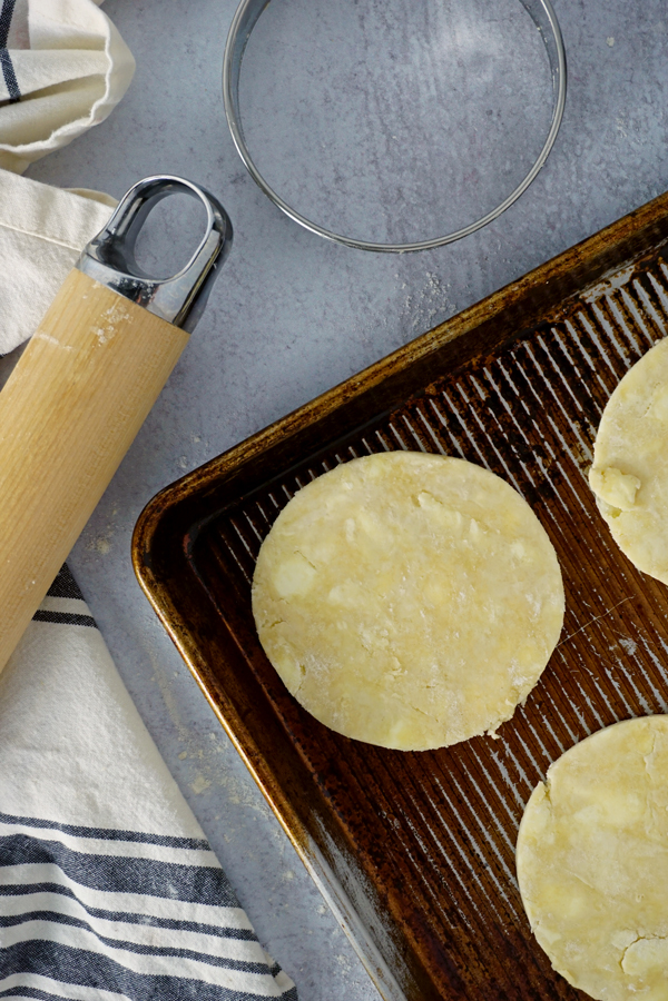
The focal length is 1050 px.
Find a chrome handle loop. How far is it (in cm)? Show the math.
Location: (129, 274)
Edges: (111, 216), (208, 293)
Apparent size = sqrt((208 - 111)**2 + (293 - 216)**2) = 124 px
Real size ~ 4.3 cm
Depth = focal length * real size / apparent size = 1050 * 4.3 / 124 = 36.4 cm
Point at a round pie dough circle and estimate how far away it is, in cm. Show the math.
Location: (409, 598)
Edges: (255, 570), (560, 630)
Apparent size = sqrt((560 - 255)**2 + (630 - 570)**2) = 311 px
Real size ~ 12.4 cm
Depth = focal length * real size / apparent size = 1050 * 12.4 / 311 = 41.9 cm
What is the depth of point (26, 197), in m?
0.41
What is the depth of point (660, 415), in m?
0.42
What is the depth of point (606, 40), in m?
0.43
